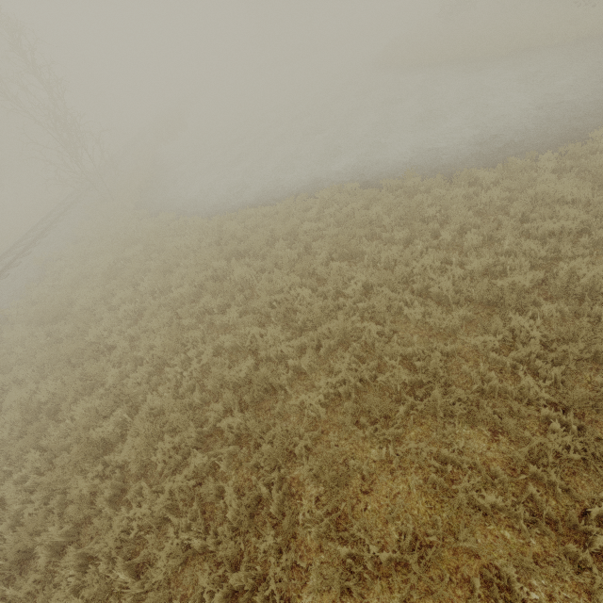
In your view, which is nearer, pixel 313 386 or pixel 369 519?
pixel 369 519

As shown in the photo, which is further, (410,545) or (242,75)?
(242,75)

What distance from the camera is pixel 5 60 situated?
31.1 meters

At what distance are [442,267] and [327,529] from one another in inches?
223

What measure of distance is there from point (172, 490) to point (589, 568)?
5.47m

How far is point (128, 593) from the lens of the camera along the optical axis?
4.22 m

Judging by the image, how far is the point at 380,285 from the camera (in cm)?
717

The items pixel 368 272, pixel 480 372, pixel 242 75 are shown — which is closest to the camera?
pixel 480 372

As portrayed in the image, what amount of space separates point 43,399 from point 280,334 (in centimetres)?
612

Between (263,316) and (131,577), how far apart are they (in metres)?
5.17

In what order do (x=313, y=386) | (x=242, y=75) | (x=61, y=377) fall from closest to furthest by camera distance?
(x=313, y=386) → (x=61, y=377) → (x=242, y=75)

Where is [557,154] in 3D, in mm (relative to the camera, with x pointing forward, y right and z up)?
(8445, 7165, 4130)

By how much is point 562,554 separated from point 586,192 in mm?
7372

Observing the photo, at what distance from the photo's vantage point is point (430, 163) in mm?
11297

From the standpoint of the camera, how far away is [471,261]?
21.9 ft

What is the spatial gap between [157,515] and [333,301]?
16.7ft

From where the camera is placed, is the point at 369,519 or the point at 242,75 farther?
the point at 242,75

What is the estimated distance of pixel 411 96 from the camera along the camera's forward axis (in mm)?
18156

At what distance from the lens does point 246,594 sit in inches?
153

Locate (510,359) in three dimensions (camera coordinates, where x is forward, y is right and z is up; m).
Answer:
(5.14, 3.56, -0.99)

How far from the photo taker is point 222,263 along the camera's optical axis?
9461 millimetres

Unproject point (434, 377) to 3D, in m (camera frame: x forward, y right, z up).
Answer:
(5.38, 2.38, -1.35)
